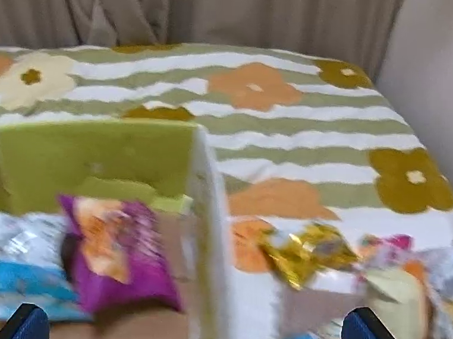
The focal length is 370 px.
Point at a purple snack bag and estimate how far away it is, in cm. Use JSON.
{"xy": [119, 265], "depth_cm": 31.2}
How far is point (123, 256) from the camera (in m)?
0.318
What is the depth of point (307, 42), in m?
1.304
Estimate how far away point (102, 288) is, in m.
0.299
